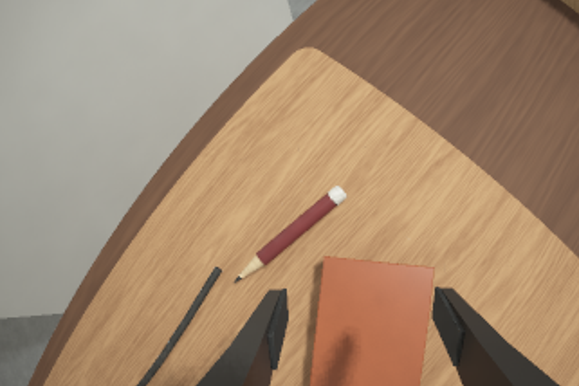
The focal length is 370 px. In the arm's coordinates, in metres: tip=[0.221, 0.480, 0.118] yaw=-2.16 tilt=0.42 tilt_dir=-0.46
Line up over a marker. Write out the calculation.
Marker: pixel (294, 231)
Where the gripper would land: (360, 292)
Error right in the image: about -0.047 m
Error up in the image: about 0.044 m
Image right, in the arm's axes = (cos(yaw), sin(yaw)) = (cos(-2.16), sin(-2.16)) = (-0.556, -0.831)
Image up, in the arm's axes = (-sin(yaw), cos(yaw)) = (0.831, -0.556)
Move = error right * image right + error up * image up = -0.047 * (-0.556, -0.831) + 0.044 * (0.831, -0.556) = (0.063, 0.015) m
Goal = tip + move = (0.221, 0.480) + (0.063, 0.015) = (0.284, 0.495) m
Length of the move = sqrt(0.063^2 + 0.015^2) = 0.065 m
Lined up before the move (within 0.02 m)? 0.065 >= 0.02, so no
